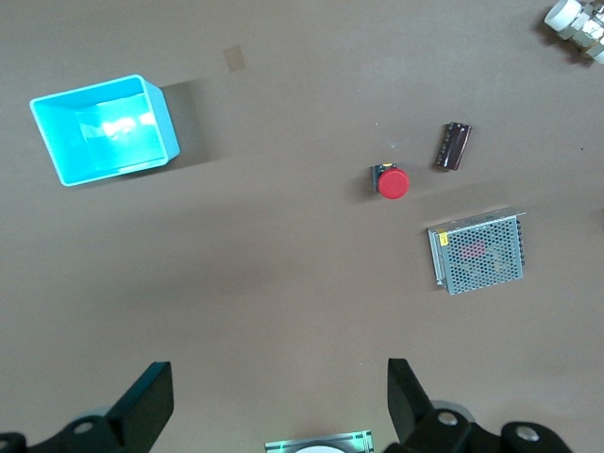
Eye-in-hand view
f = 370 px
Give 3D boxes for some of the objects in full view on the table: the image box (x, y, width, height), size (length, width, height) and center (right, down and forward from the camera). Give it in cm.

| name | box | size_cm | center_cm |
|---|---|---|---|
| blue plastic bin | [30, 75, 149, 111] | [15.1, 11.0, 6.6] | [-24.6, -12.6, 48.5] |
| metal power supply | [428, 208, 98, 86] | [12.8, 10.8, 3.4] | [25.6, 3.6, 53.8] |

